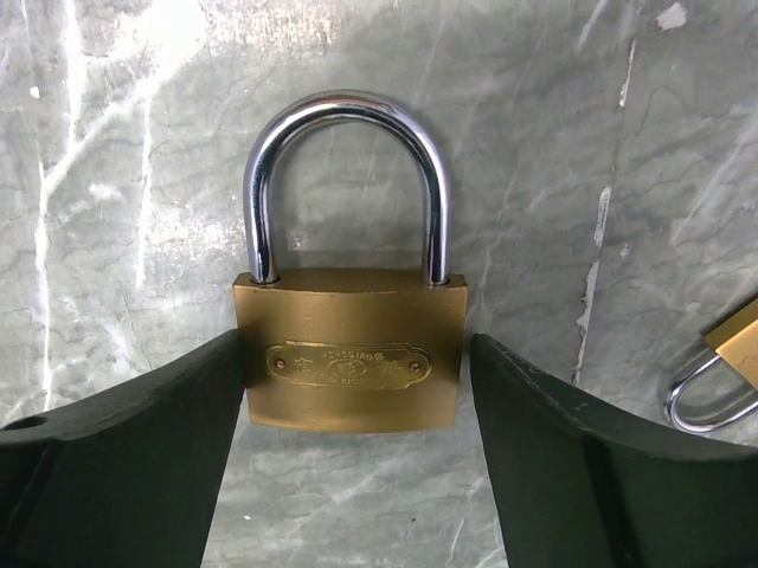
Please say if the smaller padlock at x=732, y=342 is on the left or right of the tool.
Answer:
right
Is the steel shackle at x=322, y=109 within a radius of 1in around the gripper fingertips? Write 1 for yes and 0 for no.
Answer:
0
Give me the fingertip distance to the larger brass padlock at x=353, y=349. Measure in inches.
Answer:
0.6
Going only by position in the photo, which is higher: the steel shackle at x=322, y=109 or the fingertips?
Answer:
the steel shackle at x=322, y=109
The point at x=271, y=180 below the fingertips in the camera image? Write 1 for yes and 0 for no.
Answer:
0
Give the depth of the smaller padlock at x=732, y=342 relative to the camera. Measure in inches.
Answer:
5.5
